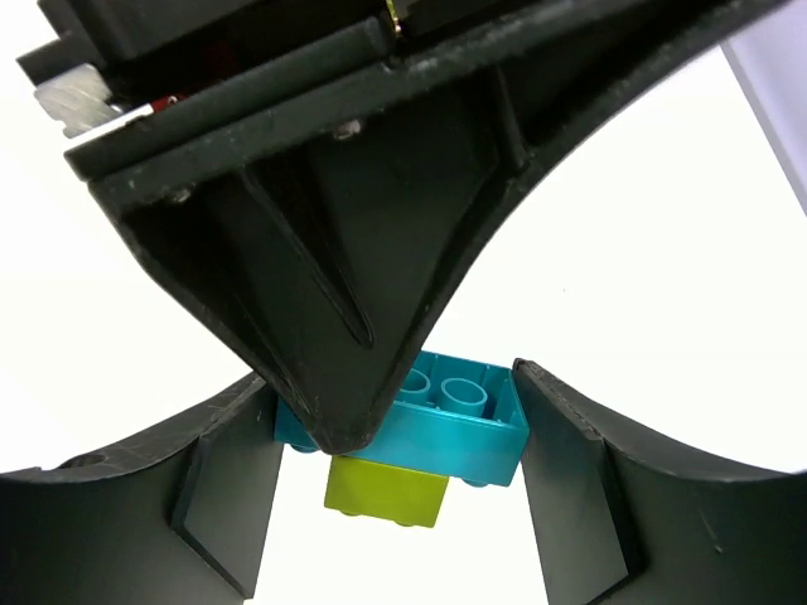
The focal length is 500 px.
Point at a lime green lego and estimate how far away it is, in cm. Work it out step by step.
Position in the image: (405, 497)
Endpoints: (328, 481), (440, 504)
Span in pixels = √((440 − 328)² + (504 − 481)²) = 114 px
Real span ≈ 3.1 cm
Depth = focal length × real span ÷ span in pixels = 500 × 3.1 ÷ 114 = 13.6 cm
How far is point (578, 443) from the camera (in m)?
0.085
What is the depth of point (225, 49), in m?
0.067
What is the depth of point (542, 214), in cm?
40.2
